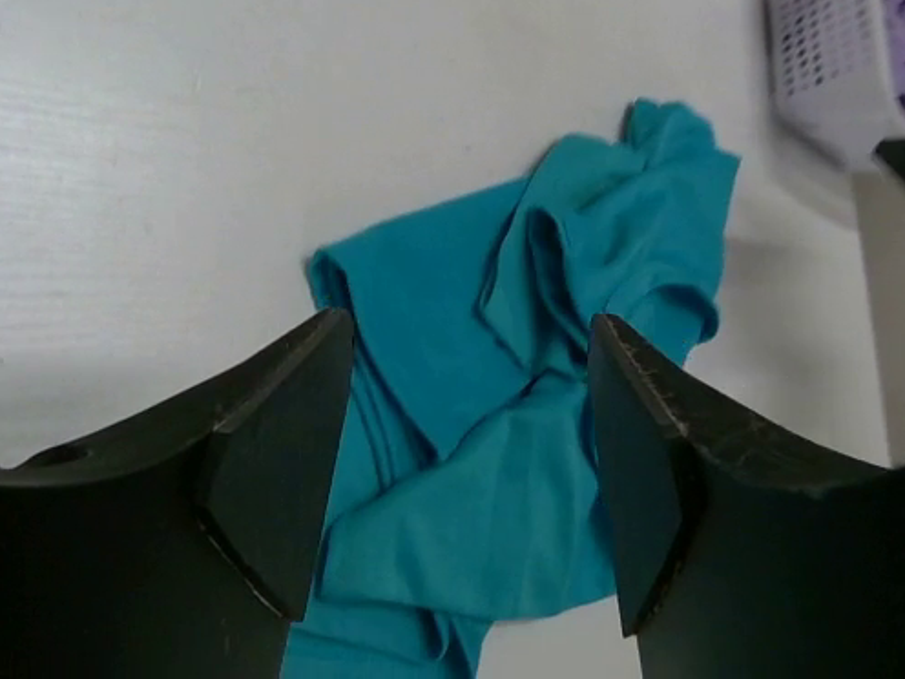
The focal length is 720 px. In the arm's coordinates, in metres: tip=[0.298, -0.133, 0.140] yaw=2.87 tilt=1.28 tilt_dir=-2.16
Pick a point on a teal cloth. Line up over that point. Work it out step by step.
Teal cloth: at (464, 522)
Going straight down, the gripper lands at: (191, 365)
Offset right in the picture: about 0.116 m
Offset up in the picture: about -0.057 m
Picture right, in the arm's axes = (cos(yaw), sin(yaw)) = (cos(2.87), sin(2.87)) = (-0.963, 0.268)
Picture up, in the arm's axes = (-sin(yaw), cos(yaw)) = (-0.268, -0.963)
Move = offset right * picture right + offset up * picture up = 0.116 * (-0.963, 0.268) + (-0.057) * (-0.268, -0.963) = (-0.096, 0.086) m
New position = tip + move = (0.298, -0.133) + (-0.096, 0.086) = (0.202, -0.047) m
Distance to move = sqrt((-0.096)^2 + 0.086^2) = 0.129 m
Lined up already (within 0.02 m)? 0.129 >= 0.02, so no
